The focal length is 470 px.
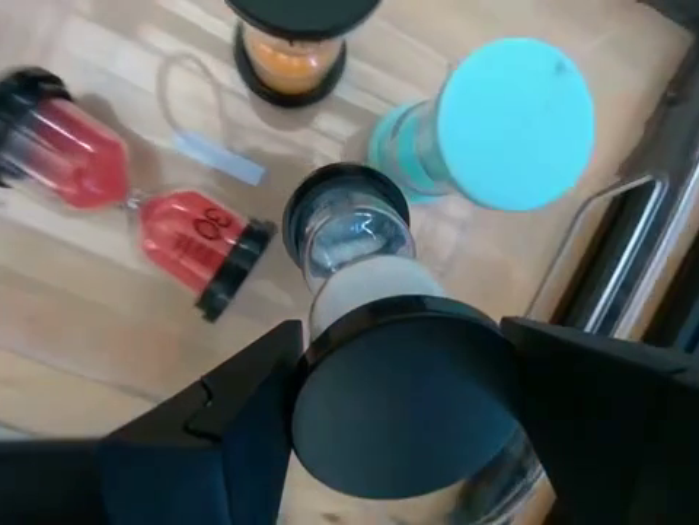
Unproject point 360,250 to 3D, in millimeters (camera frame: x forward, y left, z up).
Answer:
(136, -3, 4)

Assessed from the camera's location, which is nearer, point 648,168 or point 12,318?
point 12,318

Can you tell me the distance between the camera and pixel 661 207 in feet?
0.71

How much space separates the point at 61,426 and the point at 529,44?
0.24 meters

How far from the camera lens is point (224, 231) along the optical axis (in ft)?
0.57

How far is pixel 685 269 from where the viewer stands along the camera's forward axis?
0.23m

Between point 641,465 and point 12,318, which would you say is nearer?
point 641,465

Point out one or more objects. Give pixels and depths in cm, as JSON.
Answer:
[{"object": "black-capped white sand timer", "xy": [363, 277], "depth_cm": 10.5}, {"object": "red timer", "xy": [117, 190], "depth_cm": 17.5}]

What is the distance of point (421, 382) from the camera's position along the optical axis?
0.09 m

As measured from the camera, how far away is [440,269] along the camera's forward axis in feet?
0.75

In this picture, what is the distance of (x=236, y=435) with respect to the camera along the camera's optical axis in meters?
0.06

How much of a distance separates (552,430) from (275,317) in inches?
6.08

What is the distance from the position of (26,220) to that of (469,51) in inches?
8.10

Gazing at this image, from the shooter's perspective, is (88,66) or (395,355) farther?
(88,66)

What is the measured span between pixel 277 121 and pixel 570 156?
129 mm

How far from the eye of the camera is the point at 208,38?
19.8 cm

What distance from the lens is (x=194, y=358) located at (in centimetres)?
21.7

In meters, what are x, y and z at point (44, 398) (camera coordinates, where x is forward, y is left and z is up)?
(0.210, 0.134, -0.060)
